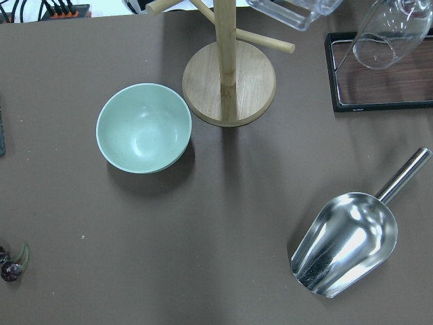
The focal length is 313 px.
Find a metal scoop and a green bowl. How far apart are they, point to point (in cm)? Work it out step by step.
Metal scoop: at (346, 244), depth ≈ 41.4 cm
Green bowl: at (143, 129), depth ≈ 48.3 cm
Offset across the image ≈ 32.5 cm
Depth offset = 48.3 - 41.4 = 6.9 cm
Straight-line distance = √(offset across the image² + depth offset²) = √(32.5² + 6.9²) = 33.2 cm
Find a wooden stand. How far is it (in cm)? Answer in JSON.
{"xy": [230, 81], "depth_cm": 47.9}
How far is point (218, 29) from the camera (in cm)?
36.9
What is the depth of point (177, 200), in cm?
46.3
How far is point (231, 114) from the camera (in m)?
0.484
